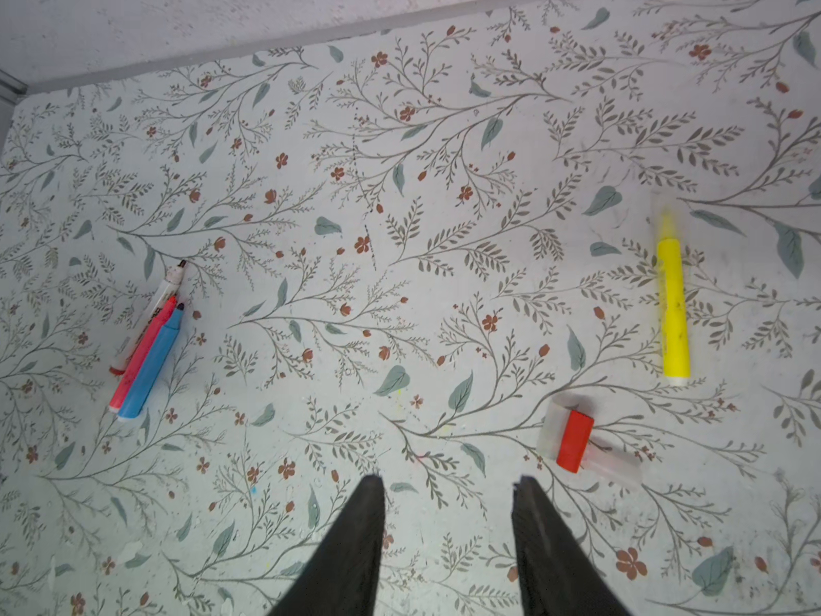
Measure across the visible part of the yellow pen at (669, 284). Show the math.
True size ≈ 14.0 cm
Opposite edges: (663, 192), (677, 385)
Apparent size = √((677 - 663)² + (385 - 192)²) = 194 px
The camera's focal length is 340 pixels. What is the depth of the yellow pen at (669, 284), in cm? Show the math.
Distance from the camera = focal length · true size / apparent size = 340 · 14.0 / 194 = 24.5 cm
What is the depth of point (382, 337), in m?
0.307
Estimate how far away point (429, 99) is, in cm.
34.3
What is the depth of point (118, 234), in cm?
41.5
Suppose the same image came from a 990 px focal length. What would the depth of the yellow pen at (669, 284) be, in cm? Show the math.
Distance from the camera = focal length · true size / apparent size = 990 · 14.0 / 194 = 71.4 cm
